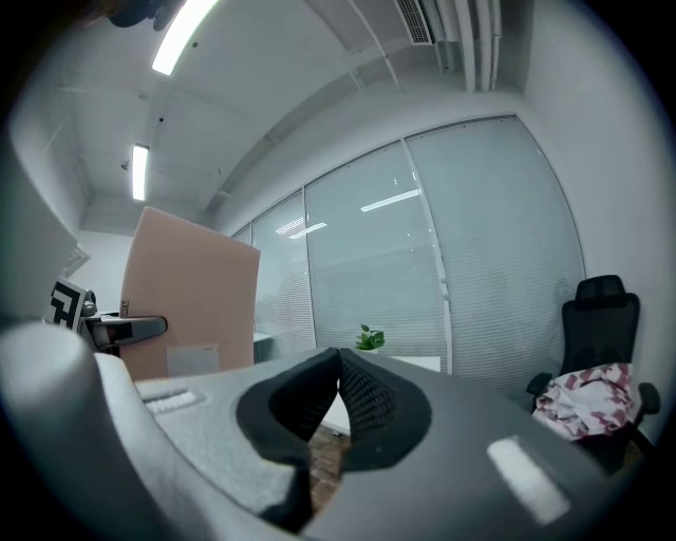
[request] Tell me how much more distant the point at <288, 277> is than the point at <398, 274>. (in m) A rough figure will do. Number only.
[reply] 0.6
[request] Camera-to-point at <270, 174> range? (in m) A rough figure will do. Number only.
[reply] 2.1
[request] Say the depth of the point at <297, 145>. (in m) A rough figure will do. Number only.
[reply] 1.8
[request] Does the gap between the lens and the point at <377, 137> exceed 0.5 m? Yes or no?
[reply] yes
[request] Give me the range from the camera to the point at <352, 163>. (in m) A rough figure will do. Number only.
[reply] 1.3
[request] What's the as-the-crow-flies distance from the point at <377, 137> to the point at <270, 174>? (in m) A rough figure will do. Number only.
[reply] 1.6
